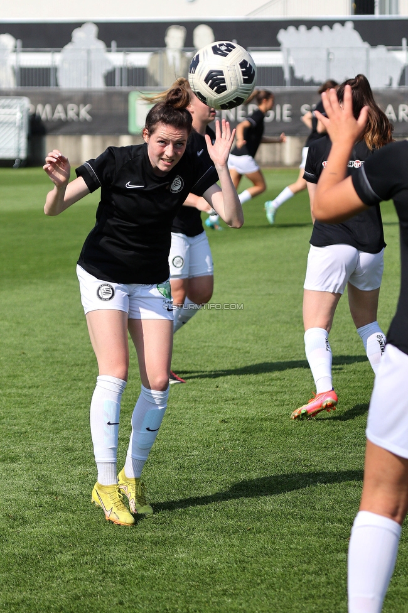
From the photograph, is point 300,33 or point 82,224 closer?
point 82,224

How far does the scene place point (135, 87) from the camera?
53.9 metres

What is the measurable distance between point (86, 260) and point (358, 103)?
2.34 m

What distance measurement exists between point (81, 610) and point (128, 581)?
18.4 inches

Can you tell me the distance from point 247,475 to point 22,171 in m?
44.9

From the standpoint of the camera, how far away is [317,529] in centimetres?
731

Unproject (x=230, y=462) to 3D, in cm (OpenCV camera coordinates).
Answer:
(16, 92, 914)

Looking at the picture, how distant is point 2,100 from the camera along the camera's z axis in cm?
5434

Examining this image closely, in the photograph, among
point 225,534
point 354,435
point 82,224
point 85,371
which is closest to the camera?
point 225,534

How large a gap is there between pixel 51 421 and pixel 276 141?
19364 mm

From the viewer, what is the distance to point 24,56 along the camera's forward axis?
57625 mm

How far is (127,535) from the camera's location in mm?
7262

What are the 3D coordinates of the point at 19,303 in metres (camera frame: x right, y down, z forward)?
(-2.17, -0.03, 18.27)

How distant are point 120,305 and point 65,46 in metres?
55.7

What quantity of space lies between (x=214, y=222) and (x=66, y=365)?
15303 mm

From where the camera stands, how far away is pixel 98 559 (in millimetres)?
6738

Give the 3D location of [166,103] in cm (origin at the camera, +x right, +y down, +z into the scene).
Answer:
(-18, -100, 768)

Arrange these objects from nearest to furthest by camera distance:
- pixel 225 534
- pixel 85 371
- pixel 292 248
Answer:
pixel 225 534
pixel 85 371
pixel 292 248

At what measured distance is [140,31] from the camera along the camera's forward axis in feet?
206

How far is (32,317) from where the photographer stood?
55.8 ft

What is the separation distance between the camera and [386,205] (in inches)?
1410

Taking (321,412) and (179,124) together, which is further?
(321,412)

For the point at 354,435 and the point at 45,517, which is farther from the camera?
the point at 354,435
